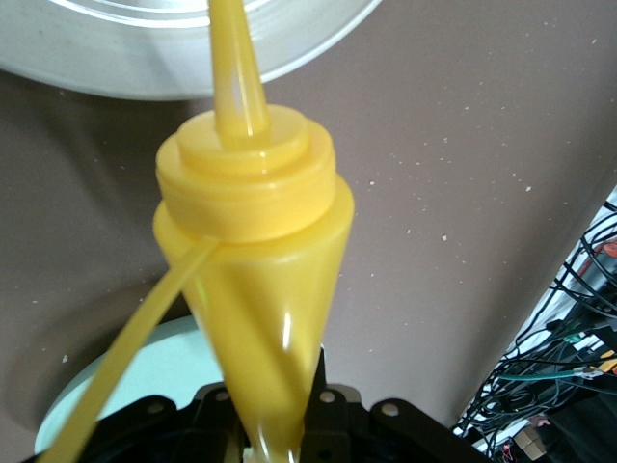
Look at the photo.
1. Is the spot at (186, 340) further away from the camera than the spot at (81, 40)? Reply YES or NO.
YES.
2. Please tell me whether the spot at (234, 281) or the spot at (346, 172) is farther from the camera.
The spot at (346, 172).
3. how far is the spot at (186, 340) from the spot at (81, 40) in real life
Approximately 0.160 m.
4. Can you tell how far the spot at (235, 435) is from the camera?
Approximately 0.104 m.
5. Tell me the distance from the camera to the spot at (342, 330).
Approximately 0.340 m.
6. Please report the distance between the lens and the spot at (105, 231).
Approximately 0.177 m.
